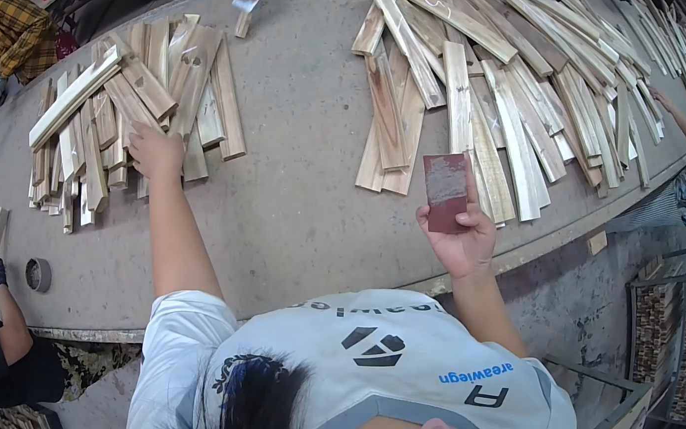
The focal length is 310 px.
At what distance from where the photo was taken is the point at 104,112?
0.482 m

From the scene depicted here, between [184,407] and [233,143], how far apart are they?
20.34 inches

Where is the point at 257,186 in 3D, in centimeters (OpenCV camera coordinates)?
(-16.8, -5.6, 58.5)

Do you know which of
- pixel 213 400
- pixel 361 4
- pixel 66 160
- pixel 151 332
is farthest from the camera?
pixel 361 4

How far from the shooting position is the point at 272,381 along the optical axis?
0.207 meters

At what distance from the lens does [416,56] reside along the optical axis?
0.596 metres

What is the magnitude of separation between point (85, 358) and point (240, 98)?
980mm

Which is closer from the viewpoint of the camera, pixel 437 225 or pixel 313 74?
pixel 437 225

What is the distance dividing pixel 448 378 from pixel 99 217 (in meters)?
0.769

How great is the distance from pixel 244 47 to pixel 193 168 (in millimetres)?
344

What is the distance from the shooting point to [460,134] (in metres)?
0.567

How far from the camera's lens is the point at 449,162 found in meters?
0.355

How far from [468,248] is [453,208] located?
5.8 centimetres

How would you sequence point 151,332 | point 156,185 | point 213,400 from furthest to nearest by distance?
point 156,185 > point 151,332 > point 213,400

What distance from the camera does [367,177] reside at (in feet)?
1.885

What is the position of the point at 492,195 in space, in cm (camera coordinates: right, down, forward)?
(30.0, -3.3, 55.7)

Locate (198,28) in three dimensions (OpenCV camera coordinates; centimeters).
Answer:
(-34.3, -45.5, 58.0)

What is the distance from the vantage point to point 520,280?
141.5 centimetres

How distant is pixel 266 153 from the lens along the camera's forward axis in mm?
598

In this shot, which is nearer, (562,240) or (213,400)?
(213,400)

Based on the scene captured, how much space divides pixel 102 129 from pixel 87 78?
14.1 cm

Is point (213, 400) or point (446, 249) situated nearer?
point (213, 400)

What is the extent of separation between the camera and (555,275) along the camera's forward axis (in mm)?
1460
